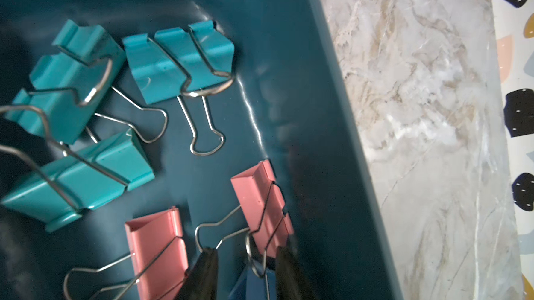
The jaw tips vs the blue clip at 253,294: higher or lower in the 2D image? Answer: In the 2D image, the jaw tips appear higher than the blue clip at 253,294.
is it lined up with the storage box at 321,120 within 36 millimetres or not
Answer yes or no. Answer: No.
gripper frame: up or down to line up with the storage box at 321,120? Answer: In gripper coordinates, the vertical direction toward the storage box at 321,120 is up.
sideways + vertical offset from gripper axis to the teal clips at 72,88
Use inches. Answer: To line the gripper up with the teal clips at 72,88 in its own frame, it should move 3.0 inches left and 2.7 inches up.
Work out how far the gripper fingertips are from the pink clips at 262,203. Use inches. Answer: Measured from the fingertips, the pink clips at 262,203 is 1.3 inches away.
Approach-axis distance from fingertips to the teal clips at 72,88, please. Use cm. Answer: Measured along the approach axis, the fingertips are short of the teal clips at 72,88 by 2.5 centimetres.
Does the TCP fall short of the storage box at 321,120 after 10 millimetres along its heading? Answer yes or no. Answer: Yes.
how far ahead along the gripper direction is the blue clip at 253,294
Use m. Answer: The forward offset of the blue clip at 253,294 from the gripper's fingertips along the gripper's axis is 0.008 metres.
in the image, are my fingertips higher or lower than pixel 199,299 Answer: The fingertips are higher in the image.
